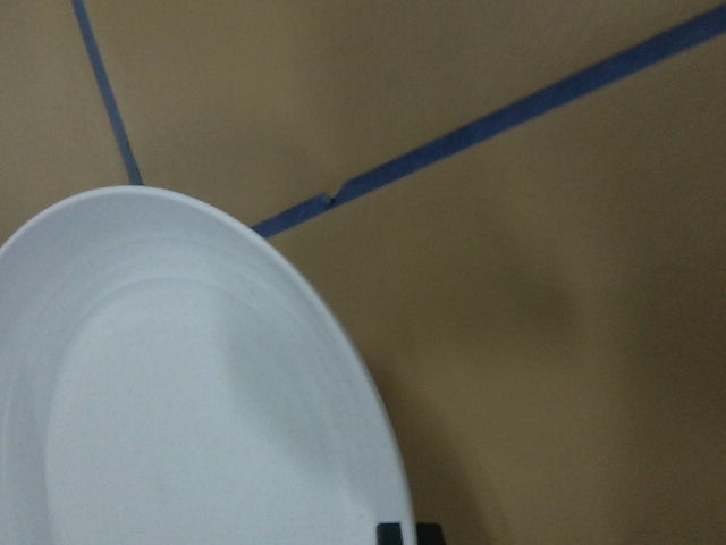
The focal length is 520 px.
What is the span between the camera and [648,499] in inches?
8.56

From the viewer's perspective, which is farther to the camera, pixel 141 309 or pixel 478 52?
pixel 478 52

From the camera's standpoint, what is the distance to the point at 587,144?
216 millimetres

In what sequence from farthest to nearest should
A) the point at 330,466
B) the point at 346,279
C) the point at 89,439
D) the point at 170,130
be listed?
the point at 170,130
the point at 346,279
the point at 89,439
the point at 330,466

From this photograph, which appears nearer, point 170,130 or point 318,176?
point 318,176

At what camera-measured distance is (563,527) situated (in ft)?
0.77

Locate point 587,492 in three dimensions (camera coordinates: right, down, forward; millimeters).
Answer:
(97, 96, 228)

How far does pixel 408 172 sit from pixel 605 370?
124mm

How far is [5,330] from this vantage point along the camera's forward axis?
0.22m

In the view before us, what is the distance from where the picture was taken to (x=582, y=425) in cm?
22.6

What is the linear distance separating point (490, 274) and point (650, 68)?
102 millimetres

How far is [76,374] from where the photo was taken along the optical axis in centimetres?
21.9

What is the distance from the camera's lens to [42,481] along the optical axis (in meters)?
0.23

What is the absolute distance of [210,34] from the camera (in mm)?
299

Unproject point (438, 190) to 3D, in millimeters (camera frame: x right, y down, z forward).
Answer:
(35, -38, 246)

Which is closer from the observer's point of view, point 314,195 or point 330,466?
point 330,466

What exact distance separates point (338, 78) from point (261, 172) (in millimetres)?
67

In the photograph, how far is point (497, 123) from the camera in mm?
232

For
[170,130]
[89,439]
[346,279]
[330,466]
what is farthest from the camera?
[170,130]

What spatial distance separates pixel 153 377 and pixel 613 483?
196 mm

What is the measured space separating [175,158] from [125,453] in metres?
0.18

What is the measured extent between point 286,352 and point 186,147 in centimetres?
17.4

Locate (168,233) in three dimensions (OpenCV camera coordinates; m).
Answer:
(-0.074, -0.014, 0.197)
